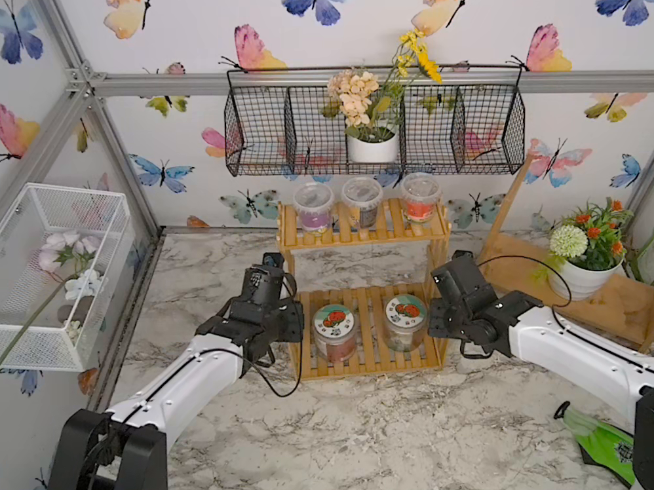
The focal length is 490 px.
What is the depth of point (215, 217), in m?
1.247
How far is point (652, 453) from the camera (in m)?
0.479
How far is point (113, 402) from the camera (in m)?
0.946
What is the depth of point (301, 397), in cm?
95.6
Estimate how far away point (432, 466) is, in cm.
86.9
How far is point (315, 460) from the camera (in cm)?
87.8
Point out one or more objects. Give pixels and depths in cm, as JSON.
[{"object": "white pot beige yellow flowers", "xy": [369, 102], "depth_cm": 83.8}, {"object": "white pot orange flowers", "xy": [586, 253], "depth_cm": 91.4}, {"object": "pink white artificial flower", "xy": [63, 254], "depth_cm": 75.2}]
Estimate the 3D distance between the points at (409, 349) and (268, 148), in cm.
50.6
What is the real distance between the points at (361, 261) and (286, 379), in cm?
34.7
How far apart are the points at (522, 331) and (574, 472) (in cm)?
41.8
